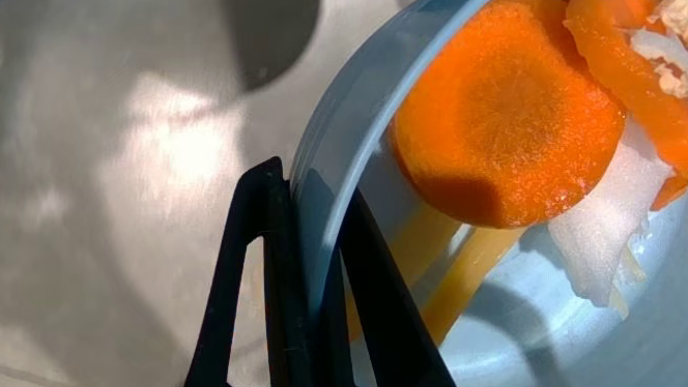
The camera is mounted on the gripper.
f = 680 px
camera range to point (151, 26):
47 cm
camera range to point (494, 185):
13 cm
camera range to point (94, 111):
48 cm
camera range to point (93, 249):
51 cm
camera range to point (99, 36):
46 cm
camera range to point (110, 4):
46 cm
